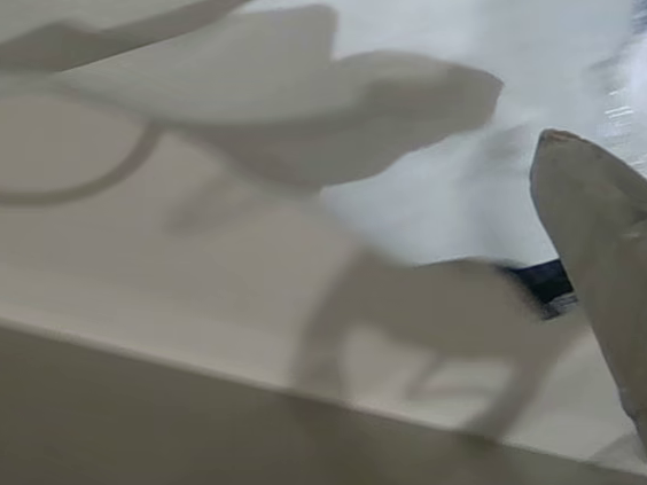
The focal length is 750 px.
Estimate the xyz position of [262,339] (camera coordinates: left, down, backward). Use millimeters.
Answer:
(24, 36, -280)

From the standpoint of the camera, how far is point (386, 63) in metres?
0.209

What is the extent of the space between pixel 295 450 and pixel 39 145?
0.151 metres

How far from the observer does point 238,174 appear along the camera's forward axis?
0.747 ft

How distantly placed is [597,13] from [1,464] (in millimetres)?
202

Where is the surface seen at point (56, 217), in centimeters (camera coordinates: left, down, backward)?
(8.4, -0.8, -22.3)

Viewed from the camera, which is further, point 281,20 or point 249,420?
point 249,420

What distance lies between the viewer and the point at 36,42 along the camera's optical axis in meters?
0.184

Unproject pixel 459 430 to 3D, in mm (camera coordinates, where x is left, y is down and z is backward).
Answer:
(-57, 82, -346)

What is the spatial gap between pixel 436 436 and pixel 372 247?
0.117m

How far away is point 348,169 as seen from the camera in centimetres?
23.4

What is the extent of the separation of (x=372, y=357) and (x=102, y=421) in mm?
108

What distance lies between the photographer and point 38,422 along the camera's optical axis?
231 millimetres

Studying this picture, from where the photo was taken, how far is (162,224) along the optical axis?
234 millimetres

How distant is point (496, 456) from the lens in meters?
0.350

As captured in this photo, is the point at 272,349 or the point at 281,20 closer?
the point at 281,20

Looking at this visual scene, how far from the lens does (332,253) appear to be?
0.258 metres

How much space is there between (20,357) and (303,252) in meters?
0.104

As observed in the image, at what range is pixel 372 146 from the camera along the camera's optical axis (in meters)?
0.228

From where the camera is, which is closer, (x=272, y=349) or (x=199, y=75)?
(x=199, y=75)
